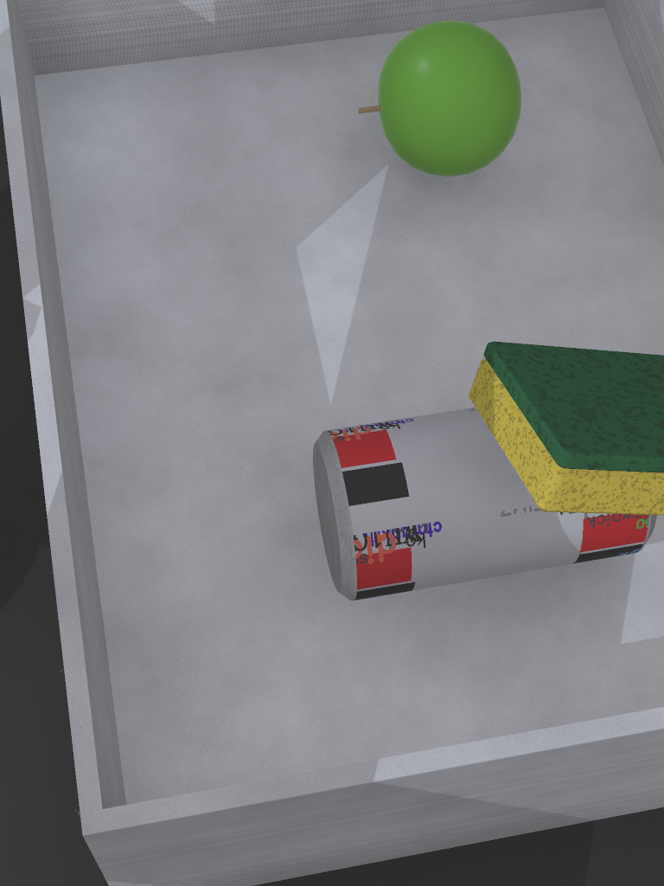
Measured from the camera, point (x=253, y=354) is six hundred twenty millimetres away.
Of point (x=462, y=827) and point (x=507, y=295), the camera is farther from point (x=507, y=295).
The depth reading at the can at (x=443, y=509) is five hundred twenty-one millimetres.
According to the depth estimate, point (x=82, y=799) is four hundred eleven millimetres from the camera.
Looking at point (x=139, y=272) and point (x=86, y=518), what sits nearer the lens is point (x=86, y=518).
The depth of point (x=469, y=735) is five hundred forty-four millimetres.
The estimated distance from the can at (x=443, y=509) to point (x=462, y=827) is one hundred twelve millimetres.
